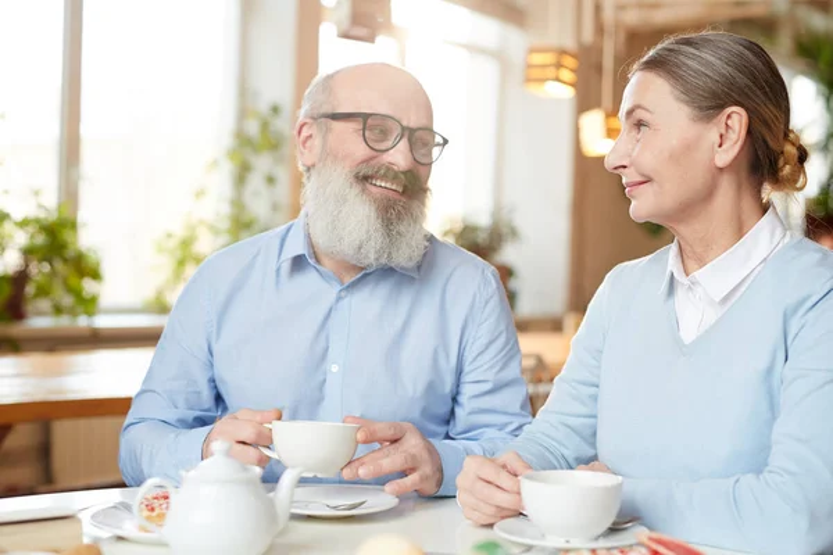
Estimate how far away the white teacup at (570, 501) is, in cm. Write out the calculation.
Opposite edges: (522, 504), (621, 504)
Physical size: about 11.5 cm
Apparent size = 621 - 522 = 99 px
Focal length: about 1090 px
Distance from the camera = focal length * physical size / apparent size = 1090 * 11.5 / 99 = 126.6 cm
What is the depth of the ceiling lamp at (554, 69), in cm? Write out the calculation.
Opposite edges: (524, 72), (577, 72)
Physical size: about 24.0 cm
Apparent size = 577 - 524 = 53 px
Distance from the camera = focal length * physical size / apparent size = 1090 * 24.0 / 53 = 493.6 cm
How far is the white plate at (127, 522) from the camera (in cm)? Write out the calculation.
Opposite edges: (91, 513), (164, 543)
Physical size: about 10.0 cm
Apparent size = sqrt((164 - 91)^2 + (543 - 513)^2) = 79 px
Distance from the camera = focal length * physical size / apparent size = 1090 * 10.0 / 79 = 138.0 cm
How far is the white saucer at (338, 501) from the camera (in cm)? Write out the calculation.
Opposite edges: (292, 501), (399, 501)
Physical size: about 15.2 cm
Apparent size = 399 - 292 = 107 px
Distance from the camera = focal length * physical size / apparent size = 1090 * 15.2 / 107 = 154.8 cm
